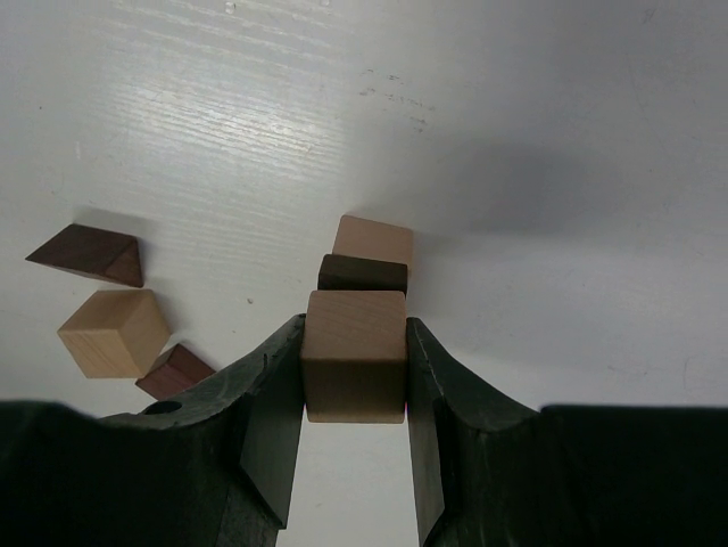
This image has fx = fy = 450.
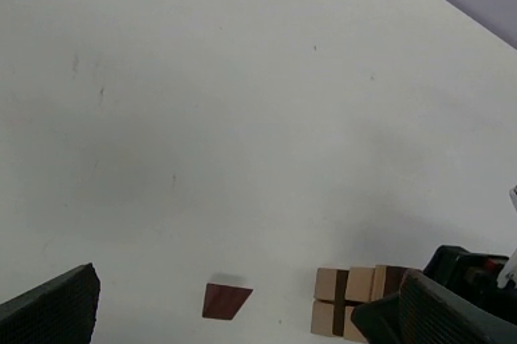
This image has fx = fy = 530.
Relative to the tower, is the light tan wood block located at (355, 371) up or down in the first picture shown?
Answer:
down
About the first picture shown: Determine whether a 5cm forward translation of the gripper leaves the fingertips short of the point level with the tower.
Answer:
no
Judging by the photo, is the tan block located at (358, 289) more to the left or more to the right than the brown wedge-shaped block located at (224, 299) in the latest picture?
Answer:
right
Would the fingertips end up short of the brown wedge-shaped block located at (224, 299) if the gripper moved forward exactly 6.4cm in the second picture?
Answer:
yes
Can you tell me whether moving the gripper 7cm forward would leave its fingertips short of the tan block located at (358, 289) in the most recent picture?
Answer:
yes
